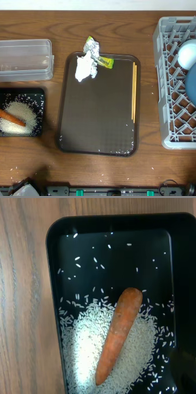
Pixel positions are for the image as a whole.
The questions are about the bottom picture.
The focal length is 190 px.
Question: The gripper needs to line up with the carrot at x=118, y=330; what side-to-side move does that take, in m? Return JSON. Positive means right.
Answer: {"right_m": 0.048}

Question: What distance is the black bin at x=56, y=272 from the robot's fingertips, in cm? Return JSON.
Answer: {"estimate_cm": 14.2}

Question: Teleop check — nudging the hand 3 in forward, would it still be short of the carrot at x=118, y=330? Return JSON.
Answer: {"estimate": true}

